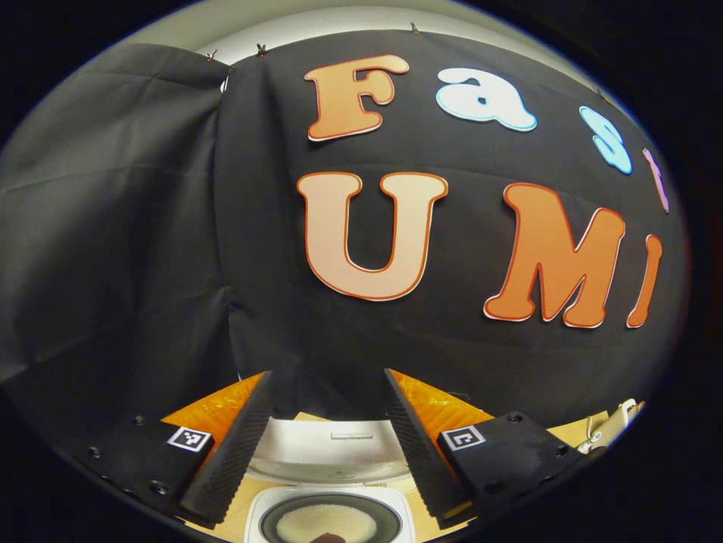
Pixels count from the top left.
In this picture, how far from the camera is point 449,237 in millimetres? 438
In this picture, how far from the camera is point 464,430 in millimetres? 67
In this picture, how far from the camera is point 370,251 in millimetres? 510
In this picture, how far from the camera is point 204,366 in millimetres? 564
